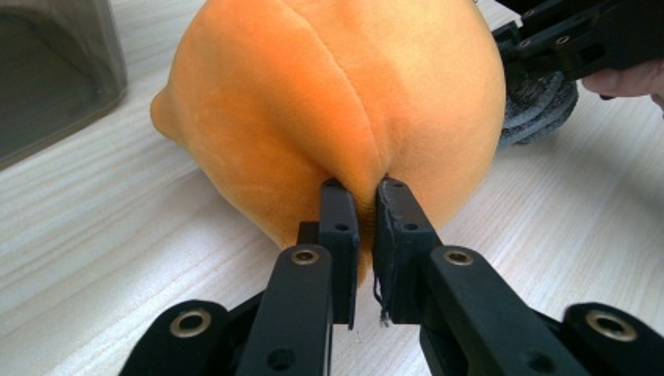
what depth is the spot at pixel (80, 166) at
Round it. Spell it out. sixteen centimetres
Report the depth value at the orange plush at pixel (337, 101). Round it. Spell it out. eight centimetres
Give me the depth of the spot at pixel (387, 138). Round it. Spell it out. nine centimetres
